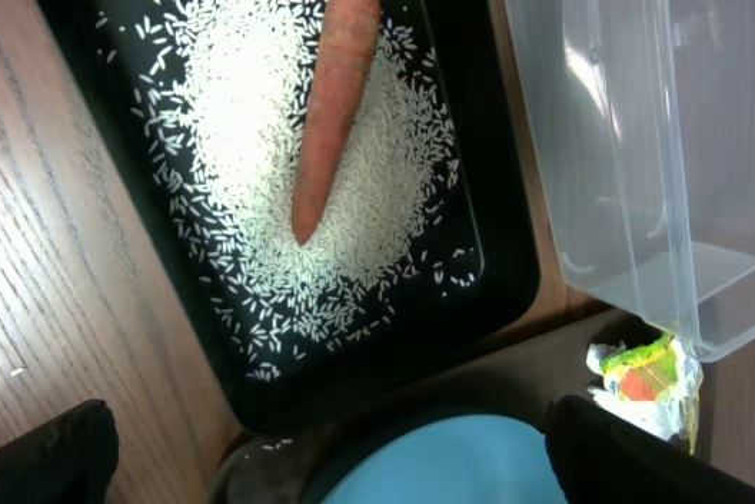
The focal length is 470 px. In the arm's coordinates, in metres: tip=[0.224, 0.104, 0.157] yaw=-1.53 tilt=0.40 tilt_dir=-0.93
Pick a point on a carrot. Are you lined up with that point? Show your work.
Carrot: pixel (348, 40)
Going straight down, the gripper lands at: (225, 252)
Offset right in the image ≈ 0.057 m
Offset up in the image ≈ 0.103 m
Image right, in the arm's axes = (cos(yaw), sin(yaw)) = (cos(-1.53), sin(-1.53)) = (0.041, -0.999)
Image up, in the arm's axes = (-sin(yaw), cos(yaw)) = (0.999, 0.041)
Move = offset right × image right + offset up × image up = 0.057 × (0.041, -0.999) + 0.103 × (0.999, 0.041) = (0.105, -0.053) m
New position = tip + move = (0.224, 0.104) + (0.105, -0.053) = (0.329, 0.051) m
Length of the move = √(0.105² + (-0.053)²) = 0.118 m
Lined up (within 0.02 m)? 0.118 ≥ 0.02, so no
